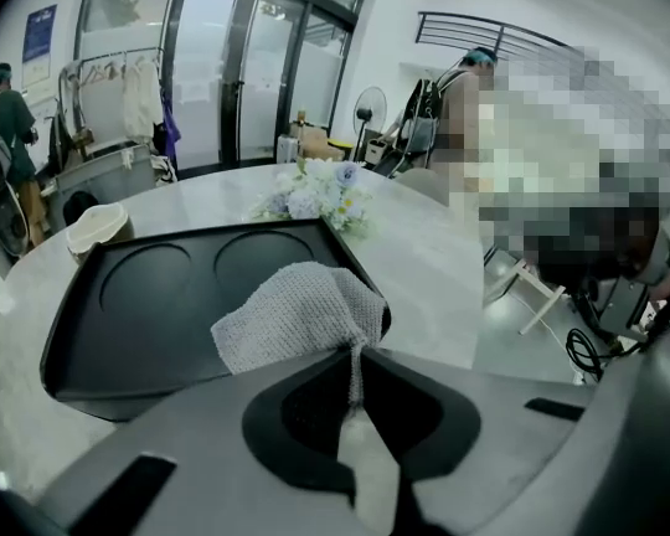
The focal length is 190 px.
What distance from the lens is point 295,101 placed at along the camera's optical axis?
2211mm

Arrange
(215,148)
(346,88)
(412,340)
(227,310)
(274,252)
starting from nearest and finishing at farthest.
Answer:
(227,310), (274,252), (412,340), (215,148), (346,88)

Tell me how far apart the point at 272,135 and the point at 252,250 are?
121.32 inches

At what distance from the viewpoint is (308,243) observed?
0.588 ft

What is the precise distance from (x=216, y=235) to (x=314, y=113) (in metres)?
3.49

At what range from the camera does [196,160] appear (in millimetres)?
1940

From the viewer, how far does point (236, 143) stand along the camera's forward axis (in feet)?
6.96

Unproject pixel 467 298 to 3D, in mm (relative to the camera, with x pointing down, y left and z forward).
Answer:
(52, -214, 261)

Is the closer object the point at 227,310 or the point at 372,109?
the point at 227,310

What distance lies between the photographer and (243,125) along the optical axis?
2.03 metres

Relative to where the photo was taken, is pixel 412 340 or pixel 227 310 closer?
pixel 227 310

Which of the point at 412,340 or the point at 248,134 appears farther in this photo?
the point at 248,134

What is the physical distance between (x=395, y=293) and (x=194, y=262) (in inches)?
9.03

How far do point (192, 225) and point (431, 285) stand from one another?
403 mm

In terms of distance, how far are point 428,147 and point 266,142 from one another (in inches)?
98.14

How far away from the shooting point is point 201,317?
11.0 cm

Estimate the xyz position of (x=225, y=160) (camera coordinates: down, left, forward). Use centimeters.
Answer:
(-144.9, 154.3, 218.9)

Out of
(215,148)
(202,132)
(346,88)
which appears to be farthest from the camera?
(346,88)

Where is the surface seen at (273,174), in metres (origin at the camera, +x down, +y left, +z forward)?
(-0.267, 0.181, 0.496)

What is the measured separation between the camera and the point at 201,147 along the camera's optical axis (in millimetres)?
1871

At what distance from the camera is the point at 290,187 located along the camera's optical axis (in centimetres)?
30.4

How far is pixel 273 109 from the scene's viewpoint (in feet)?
6.96

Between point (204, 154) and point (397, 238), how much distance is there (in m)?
2.82
